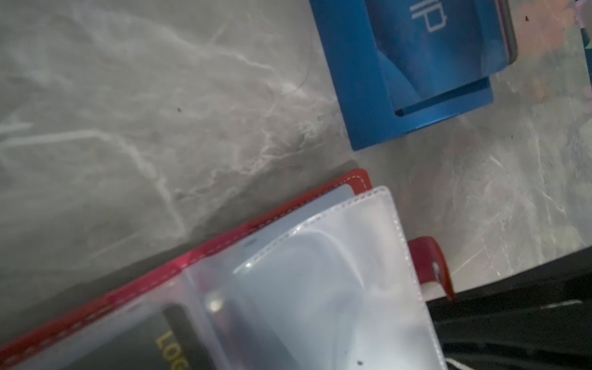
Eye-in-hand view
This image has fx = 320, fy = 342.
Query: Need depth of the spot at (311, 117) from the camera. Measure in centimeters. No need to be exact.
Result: The camera is 13 centimeters from the spot at (311, 117).
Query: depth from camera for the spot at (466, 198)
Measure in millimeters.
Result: Somewhere near 186 millimeters.
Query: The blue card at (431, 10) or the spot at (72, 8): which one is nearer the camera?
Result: The nearer one is the spot at (72, 8).
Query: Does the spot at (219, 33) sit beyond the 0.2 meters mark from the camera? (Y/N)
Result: N
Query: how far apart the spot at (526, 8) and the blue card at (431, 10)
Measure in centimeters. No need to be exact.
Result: Looks like 25 centimeters.
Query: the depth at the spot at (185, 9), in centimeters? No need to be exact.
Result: It's roughly 11 centimeters from the lens.
